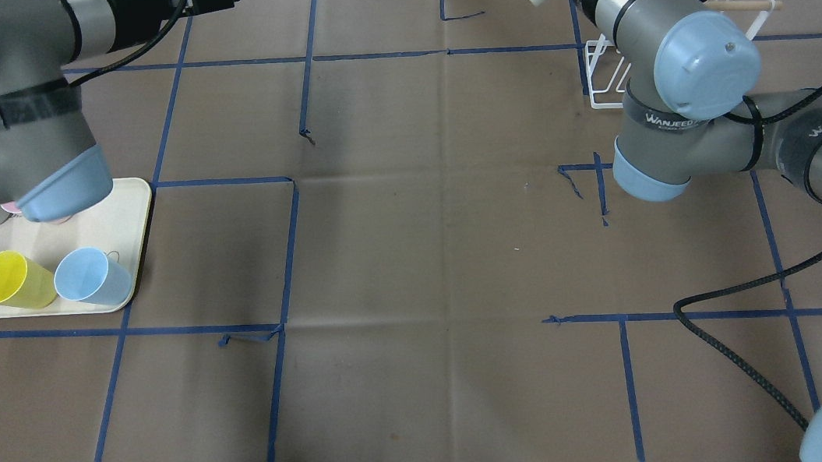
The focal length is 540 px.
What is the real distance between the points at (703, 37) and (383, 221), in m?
0.555
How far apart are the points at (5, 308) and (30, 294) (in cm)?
7.9
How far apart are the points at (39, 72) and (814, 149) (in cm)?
62.5
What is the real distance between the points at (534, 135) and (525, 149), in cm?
3.0
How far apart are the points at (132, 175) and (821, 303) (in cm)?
107.7
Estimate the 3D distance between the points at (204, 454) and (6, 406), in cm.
30.5
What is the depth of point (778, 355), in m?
0.746
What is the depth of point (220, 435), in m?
0.742
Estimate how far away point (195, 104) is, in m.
0.969
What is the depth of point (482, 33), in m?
0.994
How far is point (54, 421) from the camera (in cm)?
76.1
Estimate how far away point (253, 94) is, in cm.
97.4
